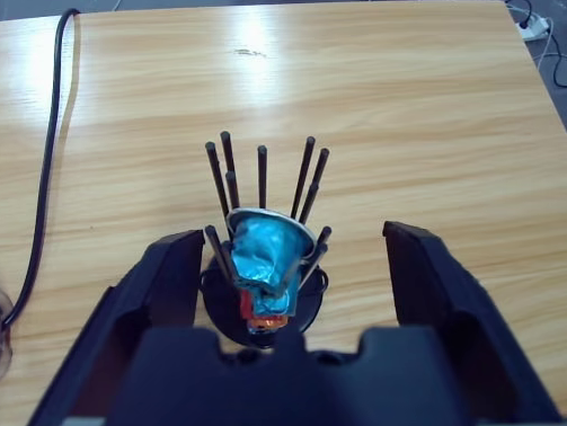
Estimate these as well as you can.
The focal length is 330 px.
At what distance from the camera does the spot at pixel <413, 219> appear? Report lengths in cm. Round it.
The depth is 35 centimeters.
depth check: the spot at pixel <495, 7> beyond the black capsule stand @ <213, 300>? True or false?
True
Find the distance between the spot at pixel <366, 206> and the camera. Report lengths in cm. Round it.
It's roughly 35 centimeters from the lens.
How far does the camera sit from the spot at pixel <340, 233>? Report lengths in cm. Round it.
The depth is 34 centimeters.
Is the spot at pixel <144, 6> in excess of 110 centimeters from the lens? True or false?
True
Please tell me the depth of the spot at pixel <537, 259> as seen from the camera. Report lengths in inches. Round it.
Somewhere near 14 inches.
